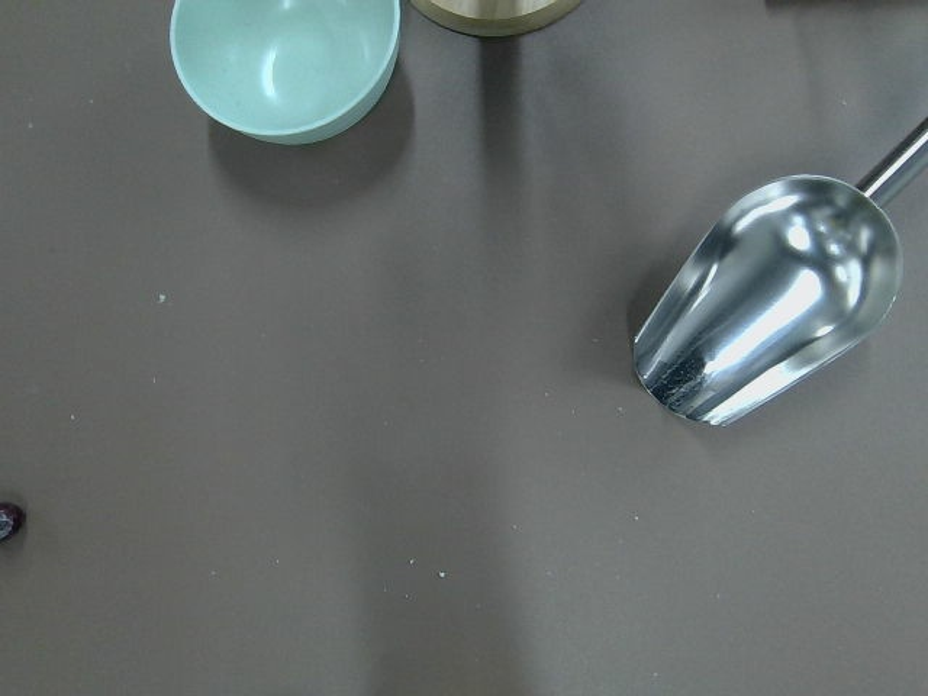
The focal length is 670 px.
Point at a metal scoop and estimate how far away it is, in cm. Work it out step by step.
Location: (793, 276)
Opposite edges: (749, 195), (846, 350)
Span in the image = √((846 − 749)² + (350 − 195)²) = 183 px
Physical span ≈ 9.7 cm
Distance from the camera = focal length × physical span / span in the image = 670 × 9.7 / 183 = 35.5 cm
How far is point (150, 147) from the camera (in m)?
0.442
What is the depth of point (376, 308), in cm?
41.4
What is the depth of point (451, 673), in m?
0.388
